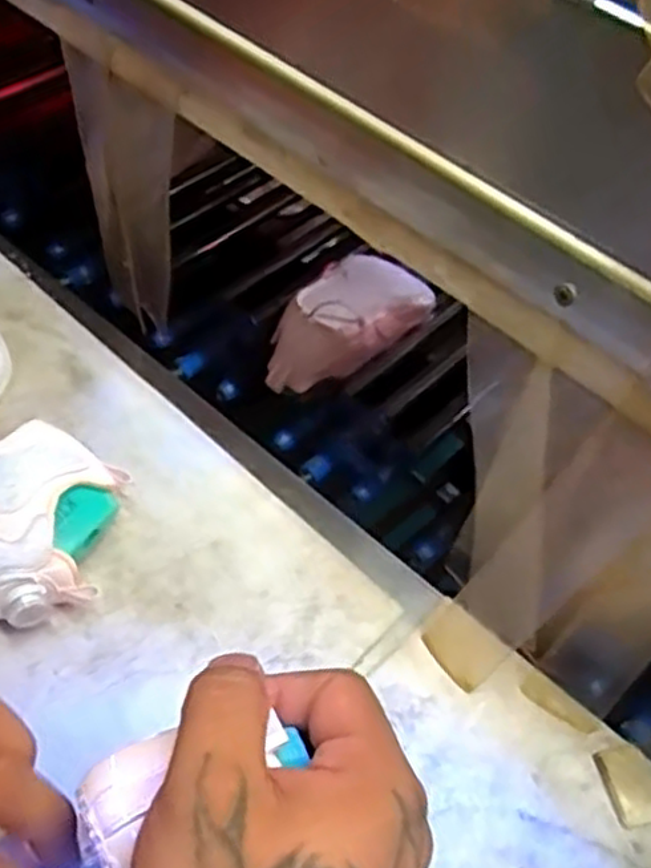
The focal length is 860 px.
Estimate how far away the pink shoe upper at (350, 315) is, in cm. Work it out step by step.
Opposite edges: (267, 386), (416, 276)
Actual size ~ 14.6 cm
Size in pixels = sqrt((416 - 267)**2 + (386 - 276)**2) = 185 px
Depth = focal length * actual size / size in pixels = 860 * 14.6 / 185 = 67.9 cm
